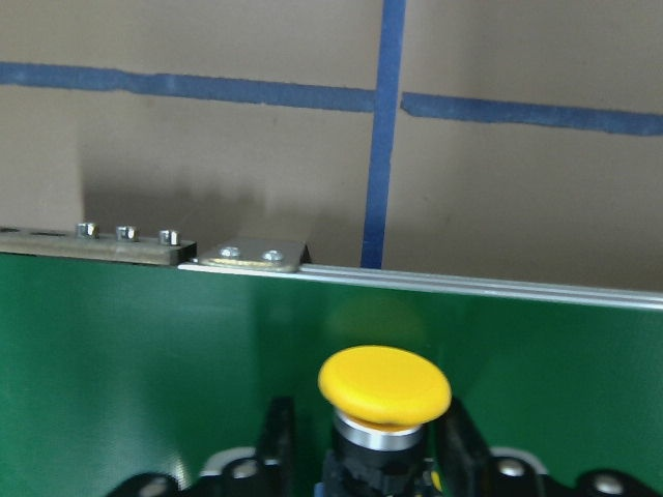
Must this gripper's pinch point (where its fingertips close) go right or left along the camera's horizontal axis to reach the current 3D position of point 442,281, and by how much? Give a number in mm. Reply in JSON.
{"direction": "right", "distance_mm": 27}

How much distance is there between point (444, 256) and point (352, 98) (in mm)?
86

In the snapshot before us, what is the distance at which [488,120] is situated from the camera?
221 millimetres

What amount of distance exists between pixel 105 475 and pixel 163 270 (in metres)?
0.081

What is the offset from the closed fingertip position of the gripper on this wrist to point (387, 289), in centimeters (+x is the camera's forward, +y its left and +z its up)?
(0.1, -0.6, 4.4)

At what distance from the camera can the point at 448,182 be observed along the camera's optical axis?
0.226 meters

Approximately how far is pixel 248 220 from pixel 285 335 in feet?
0.266

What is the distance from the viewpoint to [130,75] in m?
0.219

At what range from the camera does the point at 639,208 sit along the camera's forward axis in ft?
0.746

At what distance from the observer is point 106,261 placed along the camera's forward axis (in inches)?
6.28

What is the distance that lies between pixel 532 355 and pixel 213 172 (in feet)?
0.513

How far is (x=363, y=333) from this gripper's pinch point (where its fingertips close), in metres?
0.029

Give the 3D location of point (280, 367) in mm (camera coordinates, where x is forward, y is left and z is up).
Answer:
(167, 19, -41)

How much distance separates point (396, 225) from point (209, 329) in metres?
0.104

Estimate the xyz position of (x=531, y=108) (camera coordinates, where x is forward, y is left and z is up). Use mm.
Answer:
(220, -91, 65)

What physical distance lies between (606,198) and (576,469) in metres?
0.124

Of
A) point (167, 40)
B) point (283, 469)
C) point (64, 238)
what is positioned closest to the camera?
point (283, 469)

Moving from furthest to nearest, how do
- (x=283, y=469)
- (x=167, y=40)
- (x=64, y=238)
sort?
(x=167, y=40) > (x=64, y=238) > (x=283, y=469)

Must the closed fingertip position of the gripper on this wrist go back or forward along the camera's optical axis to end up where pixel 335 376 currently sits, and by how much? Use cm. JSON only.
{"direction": "back", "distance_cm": 1.9}

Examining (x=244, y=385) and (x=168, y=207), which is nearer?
(x=244, y=385)

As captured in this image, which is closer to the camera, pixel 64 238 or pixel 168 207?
pixel 64 238

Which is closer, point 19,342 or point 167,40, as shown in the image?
point 19,342

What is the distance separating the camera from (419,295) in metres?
0.162

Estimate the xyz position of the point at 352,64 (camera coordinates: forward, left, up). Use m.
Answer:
(0.218, -0.008, 0.084)

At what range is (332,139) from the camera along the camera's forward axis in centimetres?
22.3

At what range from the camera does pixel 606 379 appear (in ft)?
0.549

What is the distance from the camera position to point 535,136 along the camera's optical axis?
0.223 meters
